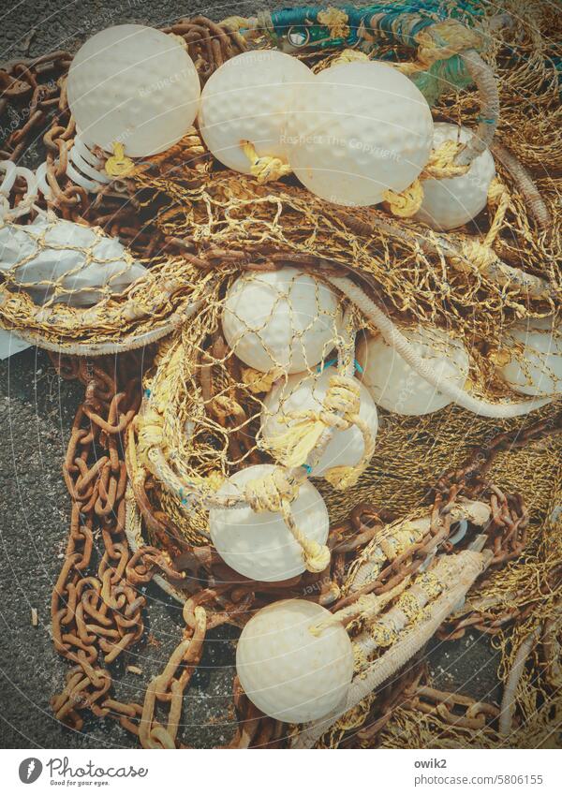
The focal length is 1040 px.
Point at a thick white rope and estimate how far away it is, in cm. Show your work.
Pixel: (424, 367)
Edges: (325, 277), (520, 416)
Size in the image = sqrt((520 - 325)^2 + (416 - 277)^2) = 239 px
Actual size ≈ 36.3 cm
Distance from the camera = focal length * actual size / size in the image = 1040 * 36.3 / 239 = 158.0 cm
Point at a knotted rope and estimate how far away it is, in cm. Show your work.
Pixel: (317, 426)
Edges: (291, 466), (359, 384)
Size in the image = sqrt((359 - 291)^2 + (466 - 384)^2) = 107 px
Actual size ≈ 15.5 cm
Distance from the camera = focal length * actual size / size in the image = 1040 * 15.5 / 107 = 150.7 cm
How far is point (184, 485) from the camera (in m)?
1.546
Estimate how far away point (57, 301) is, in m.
1.602
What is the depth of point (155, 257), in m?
1.594
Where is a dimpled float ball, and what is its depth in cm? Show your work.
Pixel: (358, 134)
Edges: (298, 177), (418, 91)
Size in the image = sqrt((418 - 298)^2 + (177 - 91)^2) = 148 px
Actual size ≈ 20.8 cm
Distance from the camera = focal length * actual size / size in the image = 1040 * 20.8 / 148 = 146.2 cm
